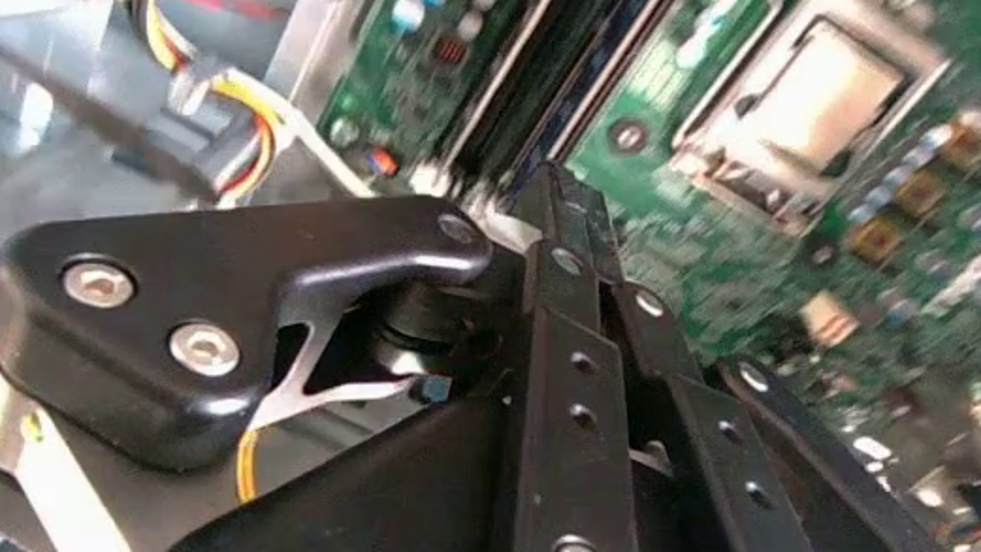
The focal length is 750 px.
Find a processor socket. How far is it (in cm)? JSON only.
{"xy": [835, 68], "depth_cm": 20.4}
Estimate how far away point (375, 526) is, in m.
0.069
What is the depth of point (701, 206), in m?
0.233
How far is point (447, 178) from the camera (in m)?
0.214
